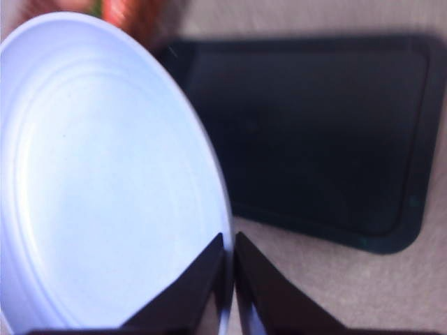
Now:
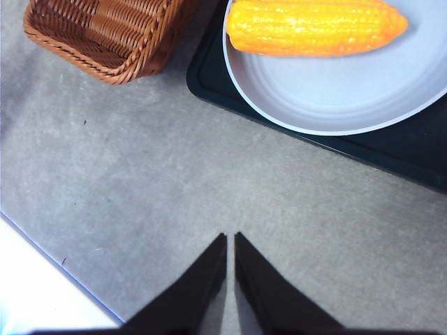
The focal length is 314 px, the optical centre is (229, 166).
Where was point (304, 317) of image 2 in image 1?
on the gripper
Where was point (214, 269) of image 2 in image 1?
on the gripper
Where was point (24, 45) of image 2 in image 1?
out of view
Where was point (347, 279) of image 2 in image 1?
out of view
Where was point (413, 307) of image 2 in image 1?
out of view
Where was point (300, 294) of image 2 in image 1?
on the gripper
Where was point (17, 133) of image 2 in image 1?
out of view
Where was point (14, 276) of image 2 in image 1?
out of view
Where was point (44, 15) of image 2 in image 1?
out of view
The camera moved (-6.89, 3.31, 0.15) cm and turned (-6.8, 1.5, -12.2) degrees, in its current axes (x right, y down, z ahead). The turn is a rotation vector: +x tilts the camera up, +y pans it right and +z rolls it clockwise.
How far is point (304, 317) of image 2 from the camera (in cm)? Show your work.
Match in image 1: it moves with the camera, so can't triangulate
Depth by eye ≈ 6.8 cm
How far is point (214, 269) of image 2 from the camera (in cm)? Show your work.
Match in image 1: it moves with the camera, so can't triangulate
Depth by eye ≈ 9.0 cm
